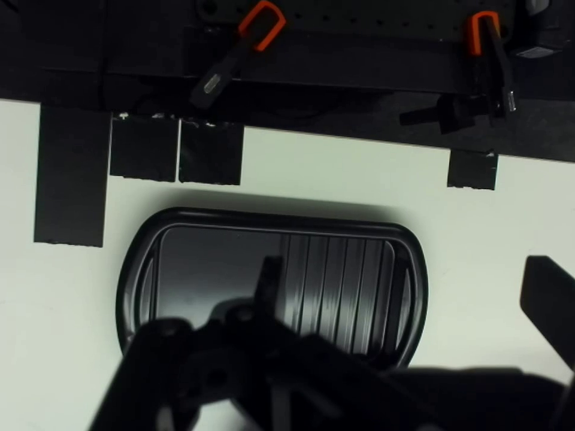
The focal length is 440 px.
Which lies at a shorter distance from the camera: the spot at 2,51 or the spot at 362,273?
the spot at 362,273
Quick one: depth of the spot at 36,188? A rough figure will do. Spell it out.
thirty-six centimetres
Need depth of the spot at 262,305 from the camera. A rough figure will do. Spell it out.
twelve centimetres
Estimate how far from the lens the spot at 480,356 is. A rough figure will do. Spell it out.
forty-three centimetres
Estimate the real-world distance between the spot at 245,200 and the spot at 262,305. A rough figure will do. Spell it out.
twenty-six centimetres
